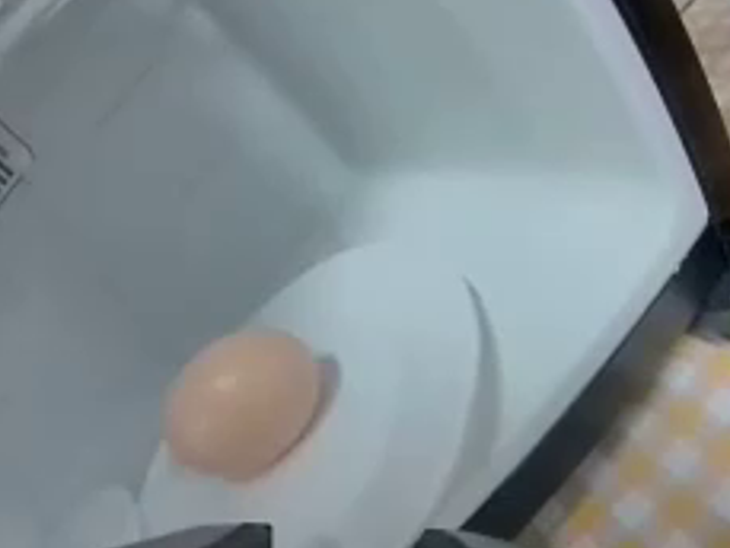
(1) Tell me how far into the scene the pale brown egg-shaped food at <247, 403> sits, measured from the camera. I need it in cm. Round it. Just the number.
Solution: 14
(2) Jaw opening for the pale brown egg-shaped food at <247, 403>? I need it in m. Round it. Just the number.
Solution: 0.04
